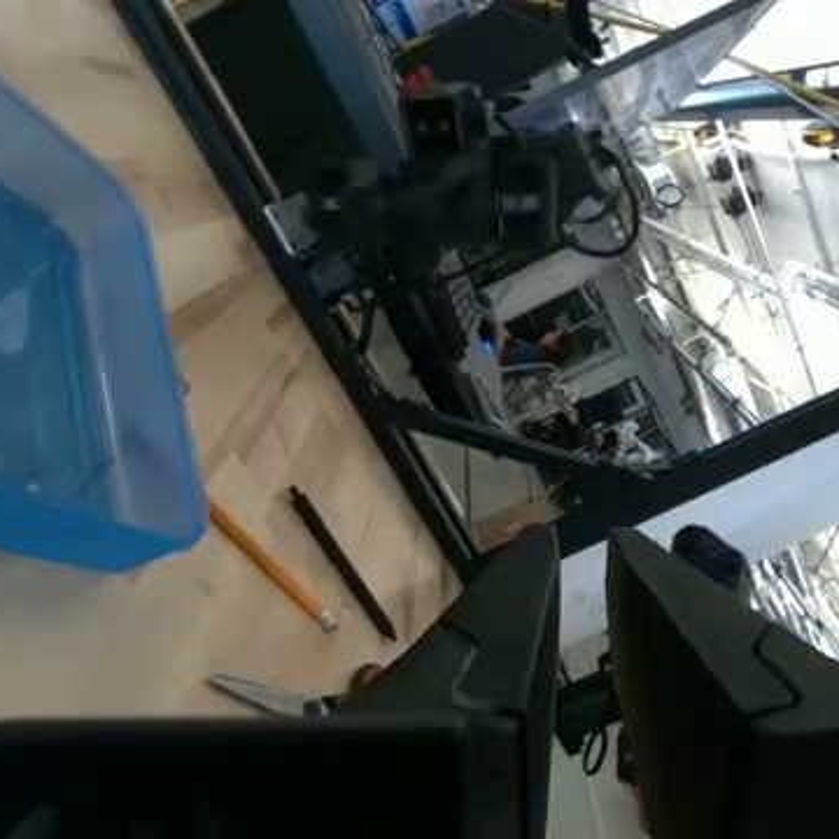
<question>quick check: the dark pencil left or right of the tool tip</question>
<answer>left</answer>
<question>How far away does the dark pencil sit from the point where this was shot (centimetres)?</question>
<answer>around 41.1 centimeters</answer>
